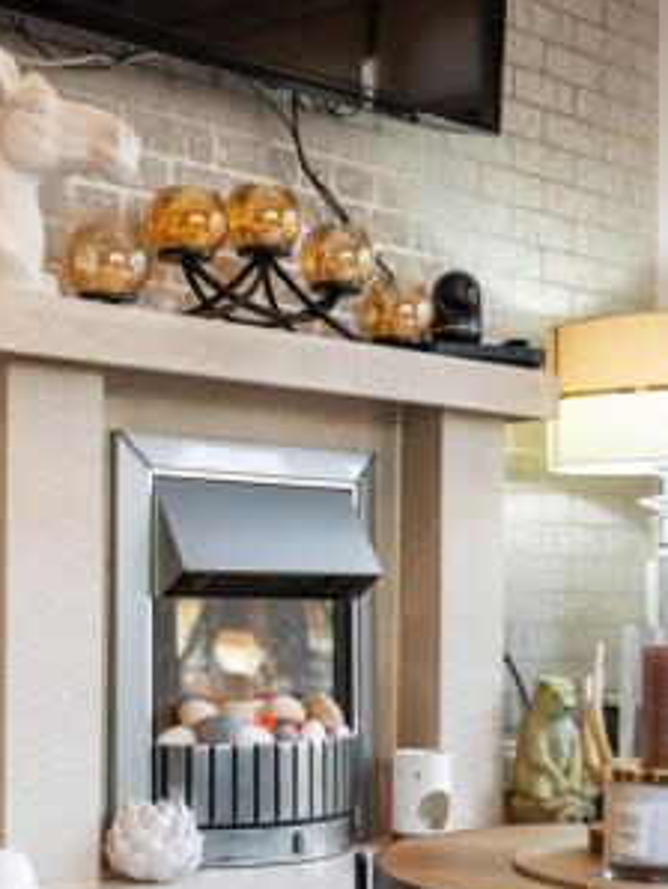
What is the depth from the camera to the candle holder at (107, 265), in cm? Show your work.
Opposite edges: (107, 217), (107, 301)
Physical size across the view ≈ 11.6 cm
Size in the image = 301 − 217 = 84 px
Focal length ≈ 1630 px
Depth = focal length × physical size ÷ size in the image = 1630 × 11.6 ÷ 84 = 225.1 cm
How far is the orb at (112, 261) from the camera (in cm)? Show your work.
Opposite edges: (109, 218), (109, 303)
Physical size across the view ≈ 11.6 cm
Size in the image = 303 − 218 = 85 px
Depth = focal length × physical size ÷ size in the image = 1630 × 11.6 ÷ 85 = 222.4 cm
